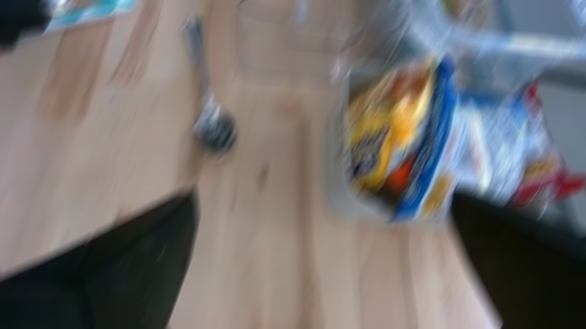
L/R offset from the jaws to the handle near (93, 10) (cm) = left: 22.7
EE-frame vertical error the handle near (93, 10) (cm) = up: 5.7
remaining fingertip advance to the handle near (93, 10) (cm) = 31.2
